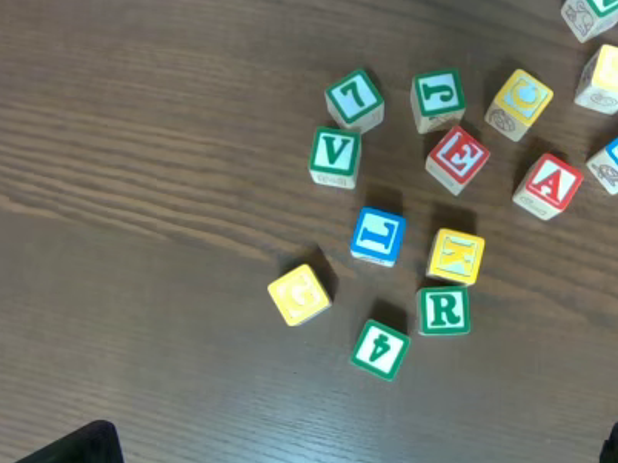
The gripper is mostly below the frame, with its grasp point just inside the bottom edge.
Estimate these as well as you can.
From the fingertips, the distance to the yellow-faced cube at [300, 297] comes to 0.23 m.
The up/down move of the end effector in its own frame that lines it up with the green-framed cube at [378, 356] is 0.11 m down.
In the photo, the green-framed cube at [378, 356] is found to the right of the gripper.
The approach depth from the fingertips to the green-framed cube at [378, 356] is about 0.19 m.
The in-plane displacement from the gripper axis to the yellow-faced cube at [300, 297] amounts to 0.04 m to the left and 0.08 m down.
